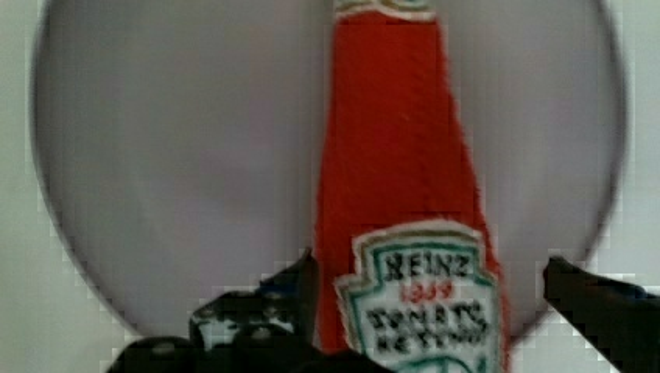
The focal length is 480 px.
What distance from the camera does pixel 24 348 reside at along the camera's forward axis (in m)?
0.21

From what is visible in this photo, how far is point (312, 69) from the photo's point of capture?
0.20m

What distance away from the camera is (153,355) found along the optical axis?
93mm

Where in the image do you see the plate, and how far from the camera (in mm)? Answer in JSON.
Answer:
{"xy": [179, 156], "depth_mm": 208}

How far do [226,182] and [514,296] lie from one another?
0.440ft

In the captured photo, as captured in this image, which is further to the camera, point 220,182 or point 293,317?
point 220,182

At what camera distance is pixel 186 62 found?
204mm

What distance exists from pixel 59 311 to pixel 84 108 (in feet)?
0.29

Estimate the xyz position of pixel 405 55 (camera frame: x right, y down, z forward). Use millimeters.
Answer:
(24, -45, 173)

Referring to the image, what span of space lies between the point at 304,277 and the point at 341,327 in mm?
43

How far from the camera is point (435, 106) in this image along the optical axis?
17.2 cm

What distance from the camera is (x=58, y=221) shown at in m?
0.21

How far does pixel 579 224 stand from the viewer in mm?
208

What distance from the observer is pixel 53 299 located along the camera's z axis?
0.21 metres

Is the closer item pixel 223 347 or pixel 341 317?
pixel 223 347

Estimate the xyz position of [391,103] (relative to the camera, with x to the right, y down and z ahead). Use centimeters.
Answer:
(1.9, -2.8, 17.0)

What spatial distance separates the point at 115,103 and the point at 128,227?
0.05m
